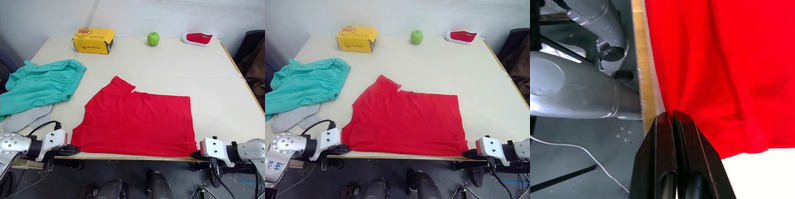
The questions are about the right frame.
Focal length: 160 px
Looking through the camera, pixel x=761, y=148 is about 96 mm away.
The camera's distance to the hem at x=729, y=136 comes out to 98 mm.
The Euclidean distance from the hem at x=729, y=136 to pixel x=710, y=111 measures 19 mm.
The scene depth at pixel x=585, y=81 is 277 mm.
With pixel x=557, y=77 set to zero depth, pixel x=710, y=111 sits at -130 mm.
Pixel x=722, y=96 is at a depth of 107 mm.
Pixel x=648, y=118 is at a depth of 103 mm.
